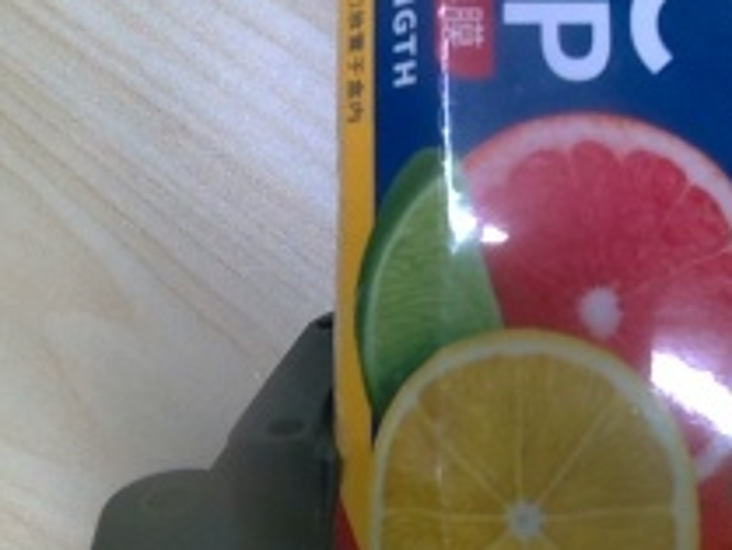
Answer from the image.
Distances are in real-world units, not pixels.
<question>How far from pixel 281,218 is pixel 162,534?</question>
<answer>2.8 inches</answer>
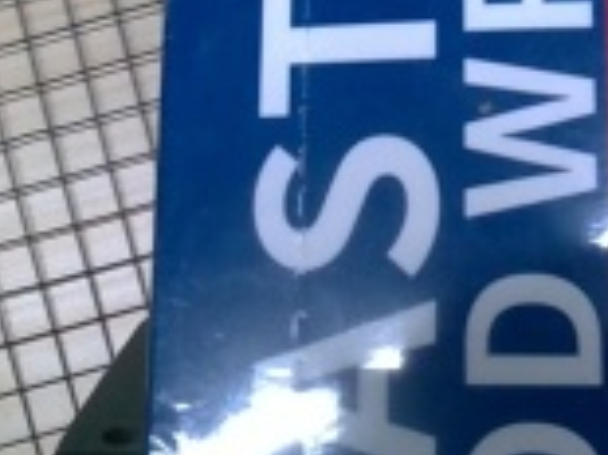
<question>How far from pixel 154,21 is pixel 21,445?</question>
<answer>4.8 inches</answer>
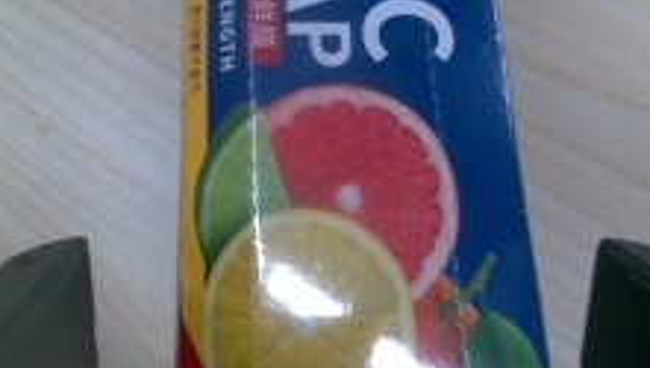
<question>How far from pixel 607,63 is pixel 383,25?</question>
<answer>3.2 inches</answer>
